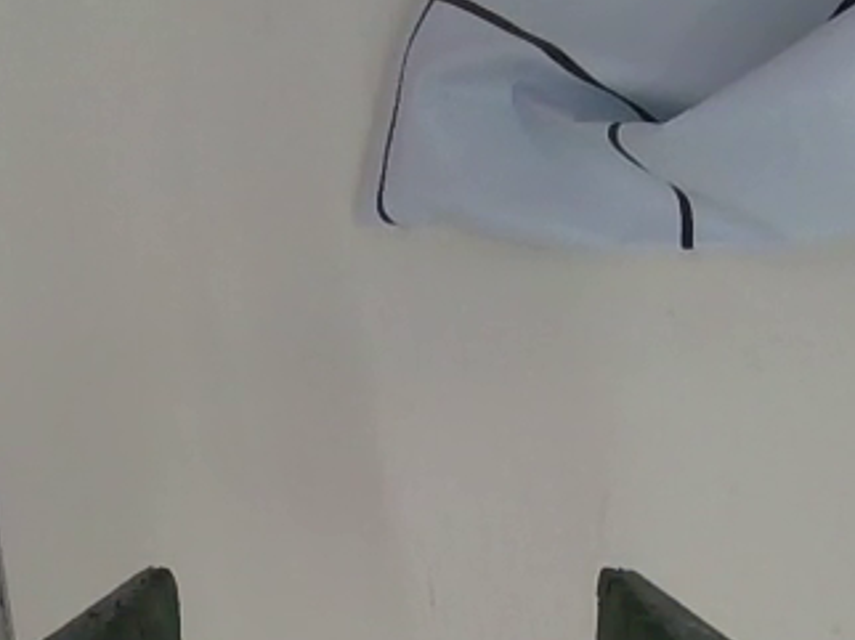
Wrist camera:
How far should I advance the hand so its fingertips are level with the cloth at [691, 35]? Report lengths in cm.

The cloth at [691, 35]: 15.1 centimetres.

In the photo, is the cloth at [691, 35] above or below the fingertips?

In the photo, the cloth at [691, 35] is above the fingertips.

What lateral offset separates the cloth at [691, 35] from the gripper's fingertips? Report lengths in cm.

Should be 7.1 centimetres right.

